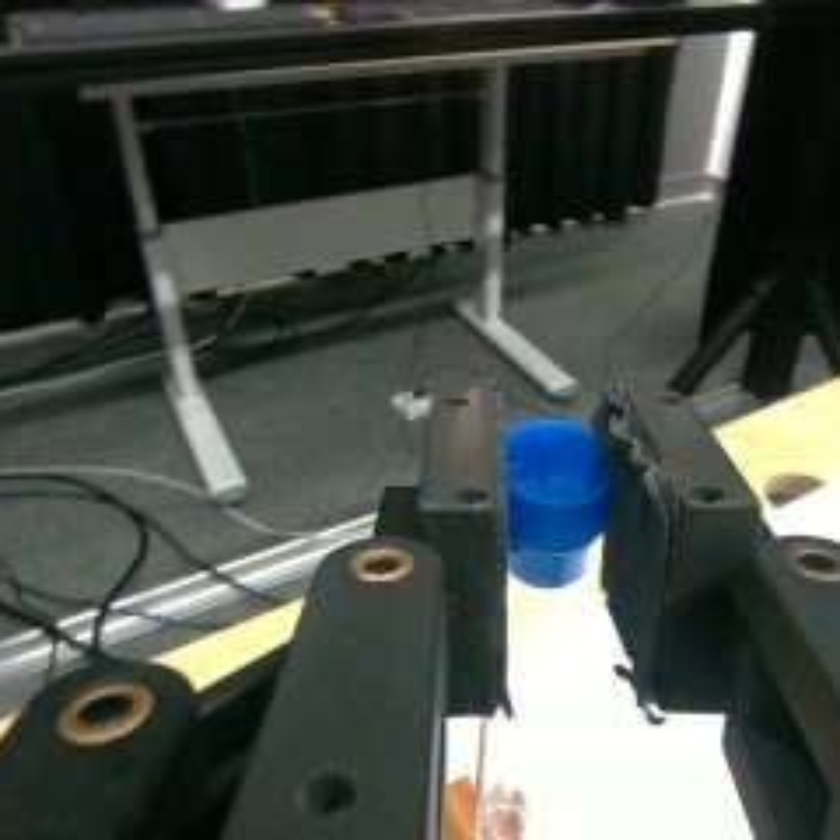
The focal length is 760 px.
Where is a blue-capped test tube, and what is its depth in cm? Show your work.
Location: (554, 502)
Edges: (558, 418), (558, 586)
Apparent size = 586 − 418 = 168 px
True size ≈ 2.2 cm
Depth = focal length × true size / apparent size = 760 × 2.2 / 168 = 10.0 cm
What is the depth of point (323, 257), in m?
1.660
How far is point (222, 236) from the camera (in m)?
1.523
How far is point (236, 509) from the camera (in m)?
1.375
